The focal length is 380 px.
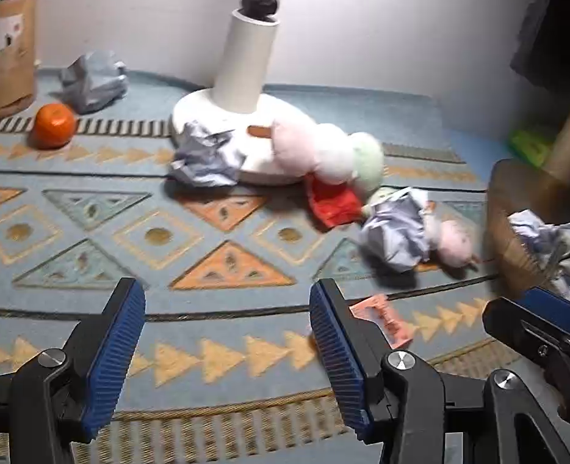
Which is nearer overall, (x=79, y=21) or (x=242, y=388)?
(x=242, y=388)

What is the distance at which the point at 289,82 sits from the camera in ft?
1.474

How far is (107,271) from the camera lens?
0.217 meters

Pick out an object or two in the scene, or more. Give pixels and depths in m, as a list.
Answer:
- orange [54, 126]: 0.258 m
- red scrap [331, 205]: 0.310 m
- white desk lamp [245, 74]: 0.340 m

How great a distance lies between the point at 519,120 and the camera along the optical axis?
2.075ft

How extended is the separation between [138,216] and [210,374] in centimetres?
12.8

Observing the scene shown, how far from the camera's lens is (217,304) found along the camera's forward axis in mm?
230

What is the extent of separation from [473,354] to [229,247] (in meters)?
0.212

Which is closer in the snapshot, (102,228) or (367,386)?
(367,386)

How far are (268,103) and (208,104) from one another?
0.074 metres

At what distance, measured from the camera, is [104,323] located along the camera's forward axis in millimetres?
88

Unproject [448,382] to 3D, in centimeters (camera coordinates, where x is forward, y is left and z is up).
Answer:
(8.1, -4.1, -3.7)

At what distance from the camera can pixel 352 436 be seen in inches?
7.60

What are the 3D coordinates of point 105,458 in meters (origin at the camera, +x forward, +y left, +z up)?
(0.143, 0.080, -0.113)

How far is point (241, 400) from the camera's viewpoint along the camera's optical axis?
191mm

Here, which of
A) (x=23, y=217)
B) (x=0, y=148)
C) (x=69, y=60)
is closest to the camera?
(x=23, y=217)

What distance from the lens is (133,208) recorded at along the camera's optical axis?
0.853ft

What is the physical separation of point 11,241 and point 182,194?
0.448ft
